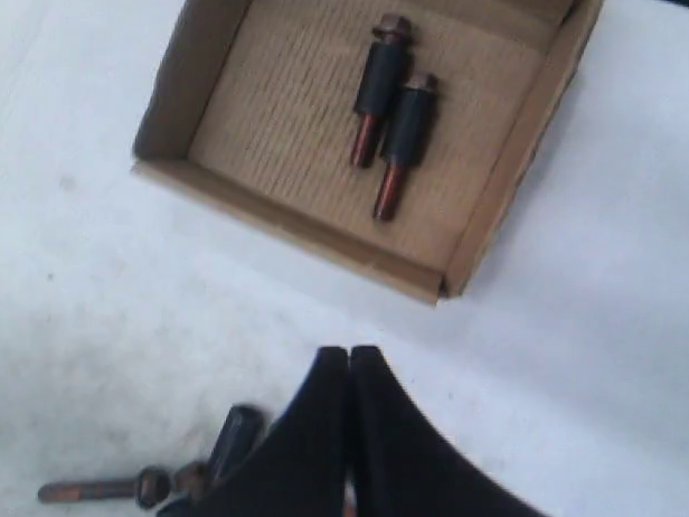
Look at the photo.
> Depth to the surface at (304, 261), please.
That's 28.2 centimetres.
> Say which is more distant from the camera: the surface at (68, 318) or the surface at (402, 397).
The surface at (68, 318) is further.
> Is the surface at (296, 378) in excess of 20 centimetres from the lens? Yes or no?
yes
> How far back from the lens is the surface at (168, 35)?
Its depth is about 28.7 centimetres.
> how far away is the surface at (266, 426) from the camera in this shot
Approximately 29.0 centimetres.
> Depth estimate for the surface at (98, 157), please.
About 29.8 centimetres.
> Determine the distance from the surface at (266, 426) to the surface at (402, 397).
It comes to 21.2 centimetres.
